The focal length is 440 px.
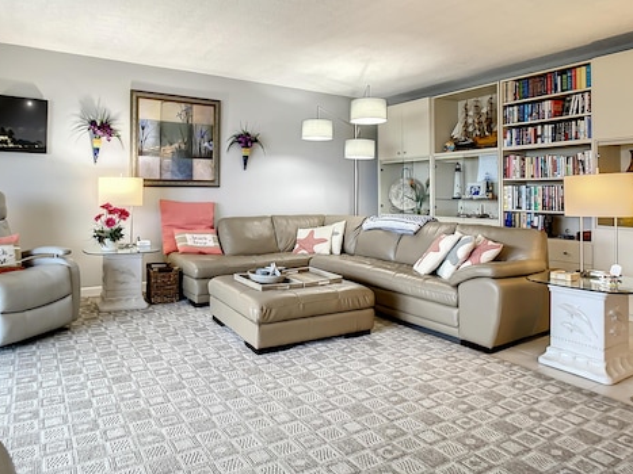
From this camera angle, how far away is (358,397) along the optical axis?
8.15 ft

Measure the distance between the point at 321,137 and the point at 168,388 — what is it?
338 cm

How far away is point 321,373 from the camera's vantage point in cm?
280

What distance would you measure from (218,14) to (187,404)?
2843 millimetres

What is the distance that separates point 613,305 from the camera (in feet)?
9.40

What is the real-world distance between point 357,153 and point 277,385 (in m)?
3.47

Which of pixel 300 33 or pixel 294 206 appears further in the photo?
pixel 294 206

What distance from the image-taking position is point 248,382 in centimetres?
263

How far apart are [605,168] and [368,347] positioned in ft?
9.47

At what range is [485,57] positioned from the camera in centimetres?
462

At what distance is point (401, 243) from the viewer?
458cm

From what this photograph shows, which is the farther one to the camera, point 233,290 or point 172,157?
point 172,157

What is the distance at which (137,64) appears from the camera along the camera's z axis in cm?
469

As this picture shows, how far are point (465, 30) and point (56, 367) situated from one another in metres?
4.08

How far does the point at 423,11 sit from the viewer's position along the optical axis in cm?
340

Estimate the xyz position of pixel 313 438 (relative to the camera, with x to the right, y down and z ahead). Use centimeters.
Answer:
(-2, 90, 206)

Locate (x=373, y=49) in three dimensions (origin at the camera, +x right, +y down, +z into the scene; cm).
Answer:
(55, -184, 427)

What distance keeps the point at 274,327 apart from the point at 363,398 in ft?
2.83

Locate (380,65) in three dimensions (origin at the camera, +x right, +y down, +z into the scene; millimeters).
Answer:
(694, -1894, 4819)

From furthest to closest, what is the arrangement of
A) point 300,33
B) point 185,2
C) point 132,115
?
point 132,115
point 300,33
point 185,2

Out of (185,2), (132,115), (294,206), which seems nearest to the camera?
(185,2)

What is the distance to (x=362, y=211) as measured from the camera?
22.2 feet

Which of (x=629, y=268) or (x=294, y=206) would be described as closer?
(x=629, y=268)
